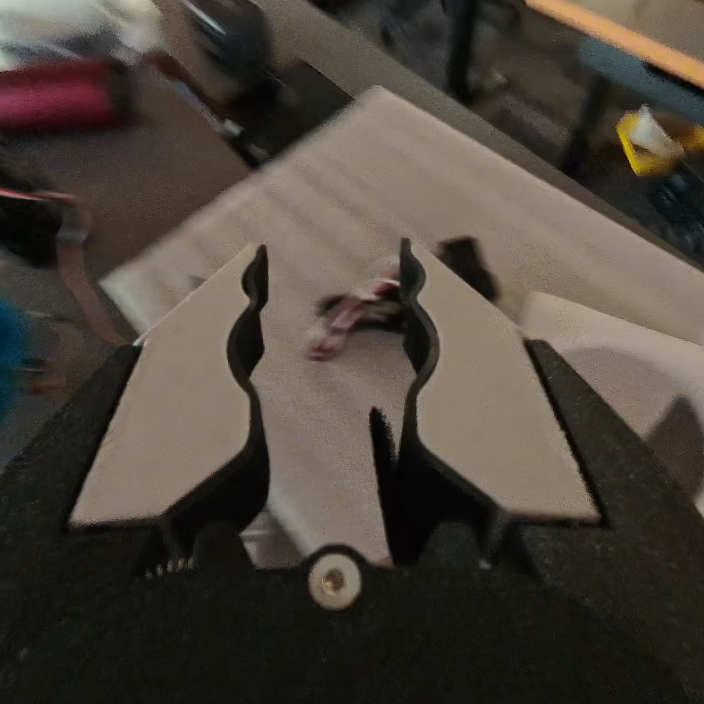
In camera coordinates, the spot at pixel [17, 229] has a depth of 300 millimeters.
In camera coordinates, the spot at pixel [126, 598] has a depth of 54 millimeters.
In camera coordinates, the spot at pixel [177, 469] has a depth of 70 millimeters.
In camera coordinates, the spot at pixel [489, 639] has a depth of 52 millimeters.
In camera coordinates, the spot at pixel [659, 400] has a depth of 261 millimeters.
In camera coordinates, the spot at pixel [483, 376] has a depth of 87 millimeters.
